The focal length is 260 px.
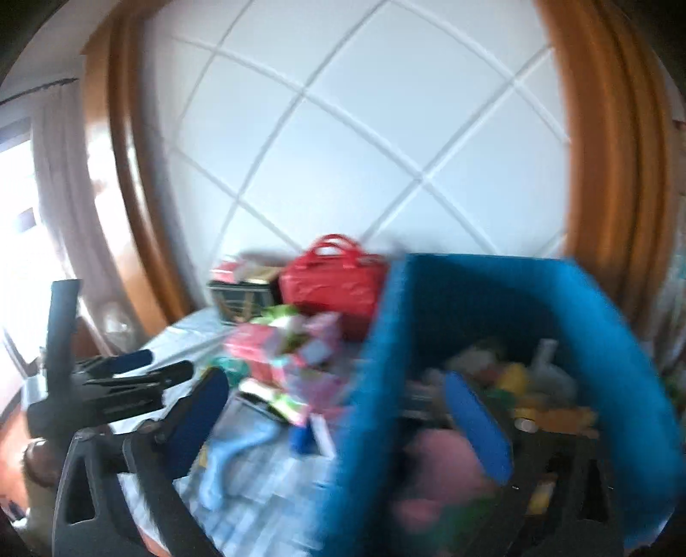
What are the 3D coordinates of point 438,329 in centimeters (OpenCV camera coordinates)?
(24.2, 8.7, 60.4)

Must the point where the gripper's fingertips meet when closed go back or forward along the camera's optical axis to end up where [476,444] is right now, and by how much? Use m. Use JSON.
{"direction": "back", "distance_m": 0.051}

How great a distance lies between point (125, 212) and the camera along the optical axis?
0.852 meters

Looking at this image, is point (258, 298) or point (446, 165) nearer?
point (446, 165)

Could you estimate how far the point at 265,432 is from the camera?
20.71 inches

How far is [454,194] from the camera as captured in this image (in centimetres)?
60.0

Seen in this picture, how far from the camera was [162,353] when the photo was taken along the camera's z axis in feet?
2.863

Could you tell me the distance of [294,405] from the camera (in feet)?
1.811

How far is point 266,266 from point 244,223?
169 mm

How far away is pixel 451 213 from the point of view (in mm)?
629

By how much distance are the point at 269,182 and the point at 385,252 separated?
40.5 centimetres

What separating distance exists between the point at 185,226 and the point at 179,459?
1.083 m

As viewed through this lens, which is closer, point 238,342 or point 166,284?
point 238,342

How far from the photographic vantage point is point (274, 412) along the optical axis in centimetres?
57.6

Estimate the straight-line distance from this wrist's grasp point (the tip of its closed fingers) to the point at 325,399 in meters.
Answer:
0.477

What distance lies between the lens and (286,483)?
0.426 m

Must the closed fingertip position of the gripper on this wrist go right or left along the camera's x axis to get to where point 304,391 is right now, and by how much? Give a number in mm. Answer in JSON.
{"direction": "left", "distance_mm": 78}

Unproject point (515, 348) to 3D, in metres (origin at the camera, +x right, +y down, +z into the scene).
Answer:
(0.449, 0.139, 0.552)

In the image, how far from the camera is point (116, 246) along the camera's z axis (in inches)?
38.59

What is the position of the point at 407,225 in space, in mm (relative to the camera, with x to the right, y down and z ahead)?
(186, -185, 683)

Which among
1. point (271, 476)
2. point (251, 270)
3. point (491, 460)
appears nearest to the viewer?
point (491, 460)

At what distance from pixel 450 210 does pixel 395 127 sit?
0.847ft

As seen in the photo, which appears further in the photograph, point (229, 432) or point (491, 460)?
point (229, 432)

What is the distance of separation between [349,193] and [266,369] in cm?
51.1

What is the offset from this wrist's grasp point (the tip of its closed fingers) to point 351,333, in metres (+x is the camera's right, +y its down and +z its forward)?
(0.036, 0.079, 0.632)

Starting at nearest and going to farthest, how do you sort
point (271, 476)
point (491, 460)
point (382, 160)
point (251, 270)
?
point (491, 460) → point (271, 476) → point (382, 160) → point (251, 270)

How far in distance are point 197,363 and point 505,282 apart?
95.1 cm
